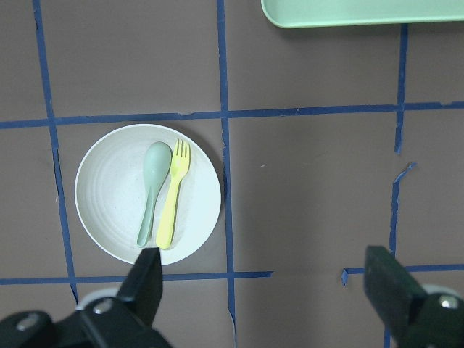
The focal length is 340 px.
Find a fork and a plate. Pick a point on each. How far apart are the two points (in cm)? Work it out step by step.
Fork: at (181, 156), depth ≈ 46.2 cm
Plate: at (110, 196), depth ≈ 48.4 cm
Gap across the image ≈ 11.9 cm
Depth gap = 48.4 - 46.2 = 2.2 cm
Distance = √(gap across the image² + depth gap²) = √(11.9² + 2.2²) = 12.1 cm
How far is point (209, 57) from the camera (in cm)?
44.9
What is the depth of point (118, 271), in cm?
50.9
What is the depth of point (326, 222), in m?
0.489
